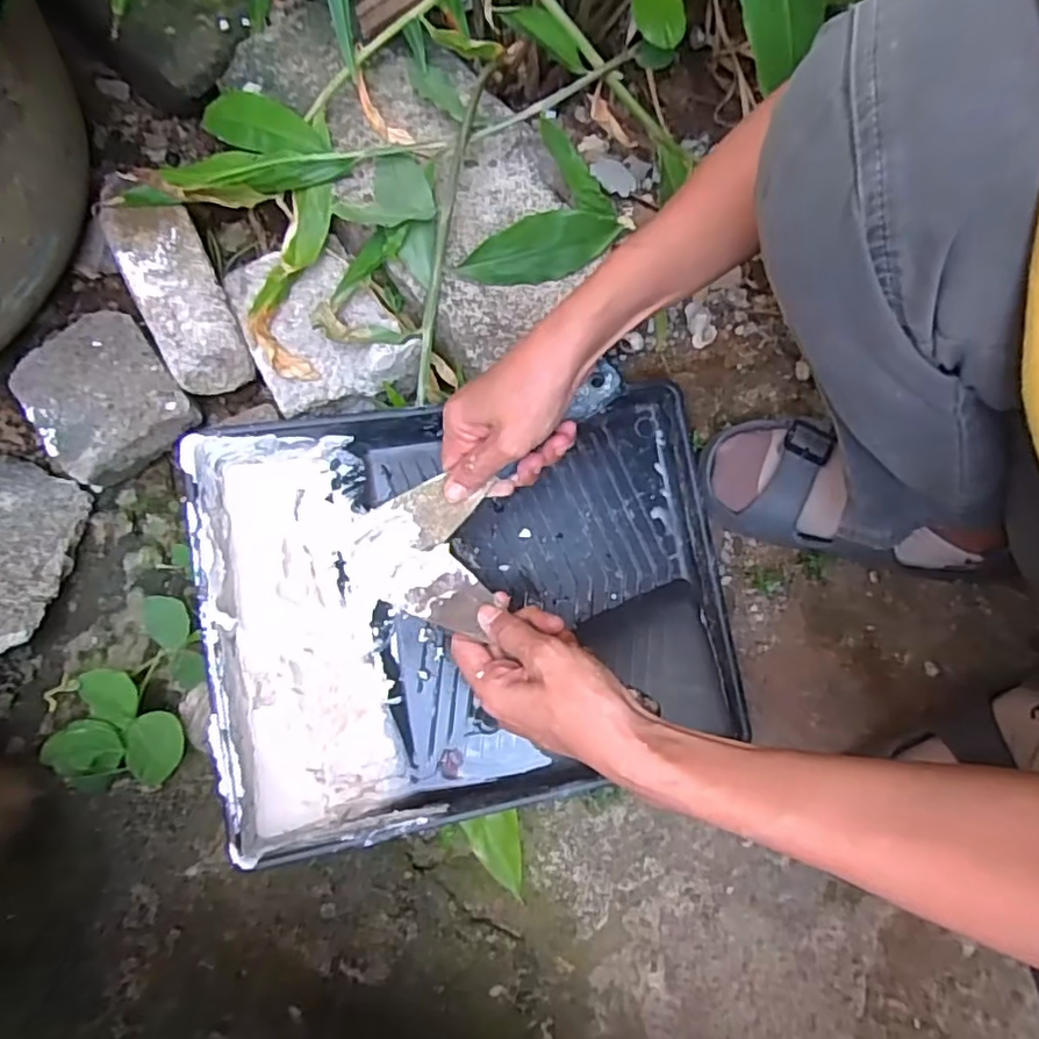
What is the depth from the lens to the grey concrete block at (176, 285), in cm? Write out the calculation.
Edges: (115, 174), (219, 395)
True size parallel to the image plane ≈ 19.6 cm
Size in pixels = √((219 - 115)² + (395 - 174)²) = 244 px
Focal length ≈ 680 px
Depth = focal length · true size / size in pixels = 680 · 19.6 / 244 = 54.6 cm
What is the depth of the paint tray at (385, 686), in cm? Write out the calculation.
Edges: (200, 643), (716, 553)
True size parallel to the image plane ≈ 37.4 cm
Size in pixels = √((716 - 200)² + (643 - 553)²) = 524 px
Depth = focal length · true size / size in pixels = 680 · 37.4 / 524 = 48.5 cm
